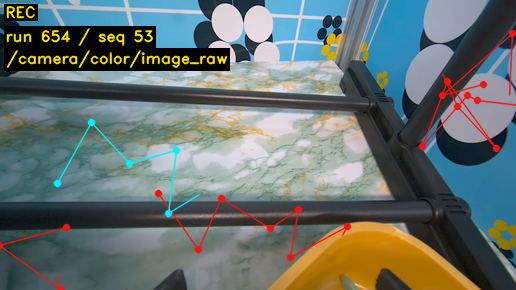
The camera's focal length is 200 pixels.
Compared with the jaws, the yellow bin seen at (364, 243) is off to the right.
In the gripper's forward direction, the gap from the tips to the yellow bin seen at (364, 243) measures four centimetres.
